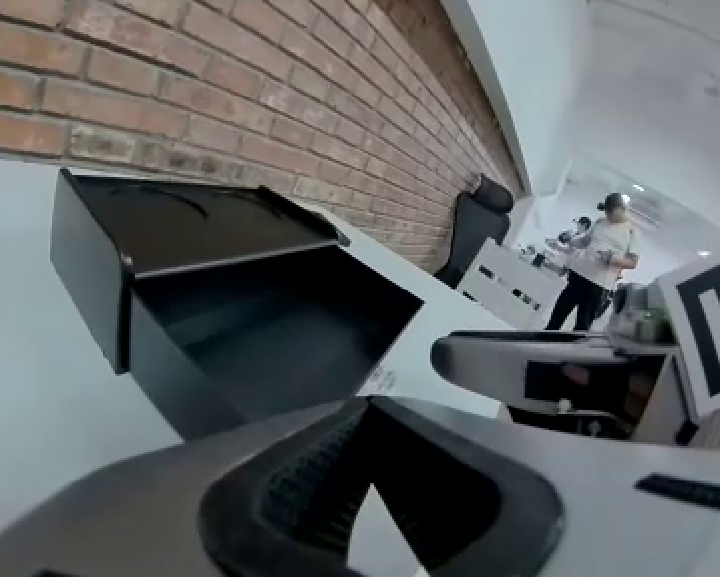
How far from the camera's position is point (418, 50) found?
2.310 ft

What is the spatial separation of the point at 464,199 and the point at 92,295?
1.667 metres

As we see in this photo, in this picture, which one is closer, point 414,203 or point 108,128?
point 108,128

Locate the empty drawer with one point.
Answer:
(271, 309)

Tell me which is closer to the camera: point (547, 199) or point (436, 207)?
point (436, 207)

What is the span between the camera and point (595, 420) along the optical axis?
129 mm

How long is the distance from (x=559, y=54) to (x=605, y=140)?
1598mm

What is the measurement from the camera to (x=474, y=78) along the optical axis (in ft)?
3.293

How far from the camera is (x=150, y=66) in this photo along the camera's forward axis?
32.1cm

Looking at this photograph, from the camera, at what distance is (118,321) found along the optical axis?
0.137 m

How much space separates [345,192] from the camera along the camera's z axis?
84.5 centimetres

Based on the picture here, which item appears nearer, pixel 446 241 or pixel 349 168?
pixel 349 168

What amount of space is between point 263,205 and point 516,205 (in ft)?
10.599

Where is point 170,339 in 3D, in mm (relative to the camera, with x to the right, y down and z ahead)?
(-88, 26, 127)

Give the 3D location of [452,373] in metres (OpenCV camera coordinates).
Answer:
(0.056, 0.052, 0.179)

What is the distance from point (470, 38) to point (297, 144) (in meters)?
0.665

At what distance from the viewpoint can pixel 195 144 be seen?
456mm

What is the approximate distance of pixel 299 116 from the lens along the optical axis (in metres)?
0.579
